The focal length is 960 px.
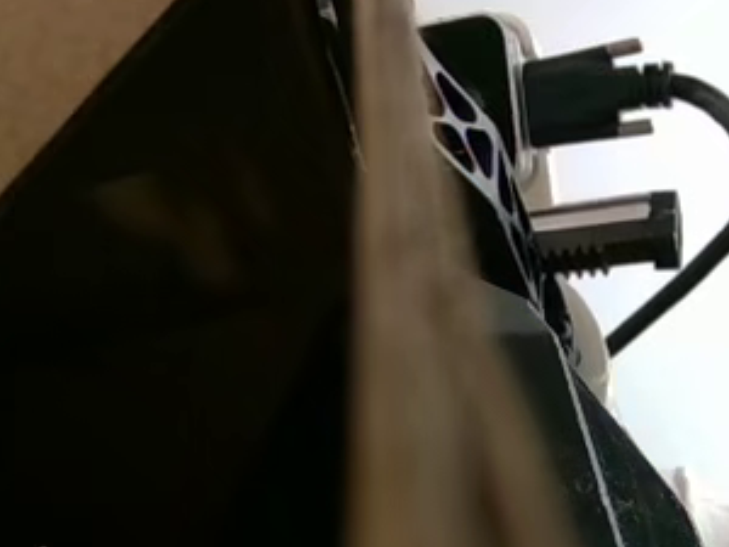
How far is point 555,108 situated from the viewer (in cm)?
19.3

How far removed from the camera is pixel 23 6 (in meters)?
0.058

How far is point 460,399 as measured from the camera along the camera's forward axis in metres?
0.066

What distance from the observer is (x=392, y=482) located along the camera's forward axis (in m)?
0.062

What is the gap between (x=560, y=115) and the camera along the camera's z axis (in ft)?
0.636

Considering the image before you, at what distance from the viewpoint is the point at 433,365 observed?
6.7 cm

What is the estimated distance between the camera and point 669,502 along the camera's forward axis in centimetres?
7.3
